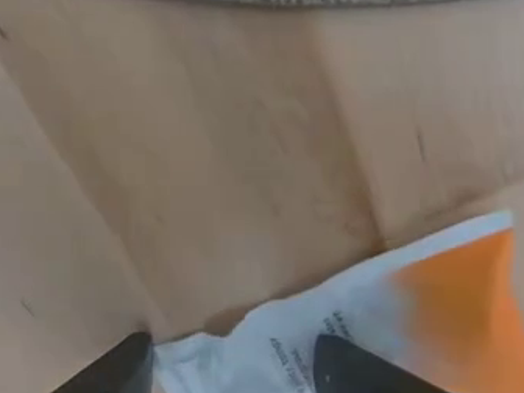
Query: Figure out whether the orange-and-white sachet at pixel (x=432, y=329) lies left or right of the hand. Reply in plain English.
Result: It's right for the orange-and-white sachet at pixel (x=432, y=329).
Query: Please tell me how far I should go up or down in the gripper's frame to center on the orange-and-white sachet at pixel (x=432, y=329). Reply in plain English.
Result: The orange-and-white sachet at pixel (x=432, y=329) is 0.6 centimetres up.
